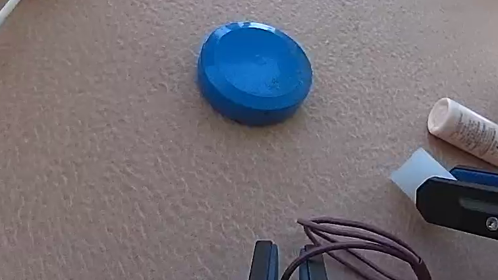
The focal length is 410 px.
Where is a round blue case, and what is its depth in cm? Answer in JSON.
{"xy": [256, 74], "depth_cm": 16.7}
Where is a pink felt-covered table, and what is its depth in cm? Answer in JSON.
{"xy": [88, 159], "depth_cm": 13.9}
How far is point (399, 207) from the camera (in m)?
0.175
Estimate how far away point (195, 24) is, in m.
0.186
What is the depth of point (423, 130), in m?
0.203
